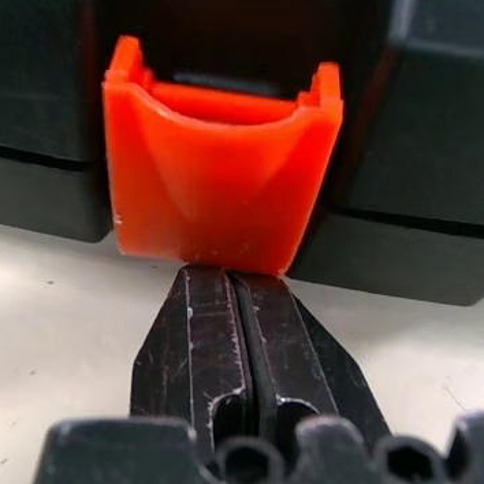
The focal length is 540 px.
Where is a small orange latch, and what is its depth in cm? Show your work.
Pixel: (220, 159)
Opposite edges: (105, 142), (325, 172)
Size in the image = √((325 − 105)² + (172 − 142)²) = 222 px
Physical size ≈ 2.8 cm
Distance = focal length × physical size ÷ size in the image = 540 × 2.8 ÷ 222 = 6.8 cm
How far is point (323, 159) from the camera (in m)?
0.07
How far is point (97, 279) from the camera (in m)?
0.10
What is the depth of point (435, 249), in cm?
8.1
